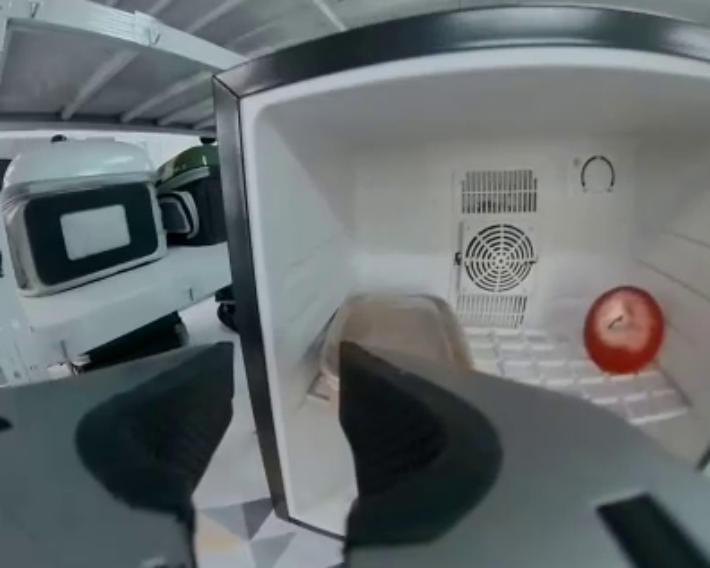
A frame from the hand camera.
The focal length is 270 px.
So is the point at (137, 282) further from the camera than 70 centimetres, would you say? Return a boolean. false
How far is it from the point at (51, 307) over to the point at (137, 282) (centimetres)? 14.0 centimetres
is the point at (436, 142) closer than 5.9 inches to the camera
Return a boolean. false
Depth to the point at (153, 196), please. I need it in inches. 16.2 inches
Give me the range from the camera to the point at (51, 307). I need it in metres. 0.237 metres
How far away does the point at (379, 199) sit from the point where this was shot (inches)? 12.8 inches
